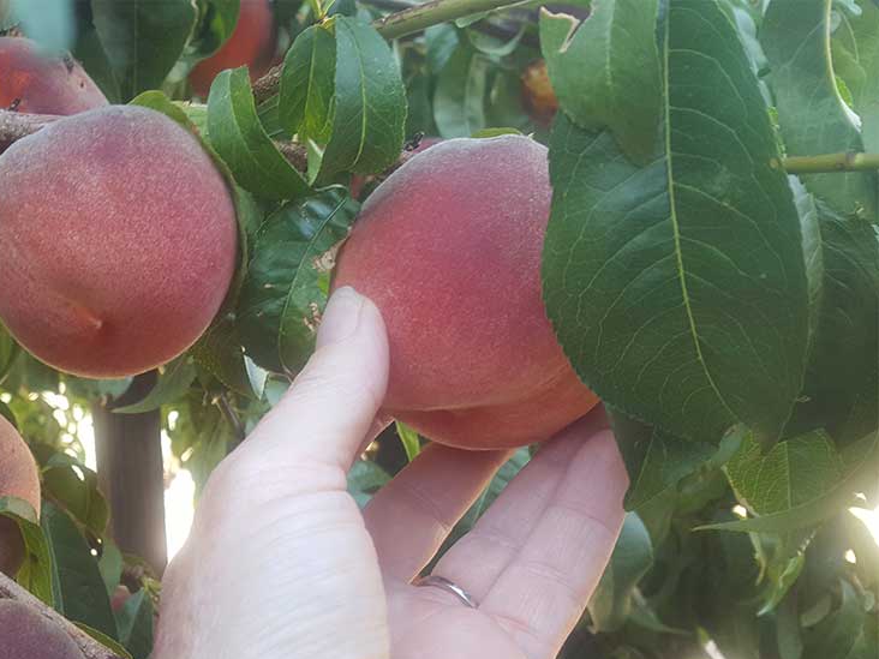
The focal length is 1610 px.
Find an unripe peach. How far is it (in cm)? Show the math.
Location: (465, 294)
Edge pixels: (438, 145), (494, 448)
Span in pixels = √((494 − 438)² + (448 − 145)²) = 308 px
Real span ≈ 7.7 cm
Distance = focal length × real span ÷ span in pixels = 1610 × 7.7 ÷ 308 = 40.2 cm
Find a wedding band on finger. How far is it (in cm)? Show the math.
Location: (444, 587)
Edge pixels: (418, 577), (477, 603)
Span in pixels = √((477 − 418)² + (603 − 577)²) = 64 px
Real span ≈ 1.9 cm
Distance = focal length × real span ÷ span in pixels = 1610 × 1.9 ÷ 64 = 47.8 cm
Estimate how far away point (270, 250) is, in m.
0.418
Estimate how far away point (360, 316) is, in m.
0.403
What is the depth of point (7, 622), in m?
0.439
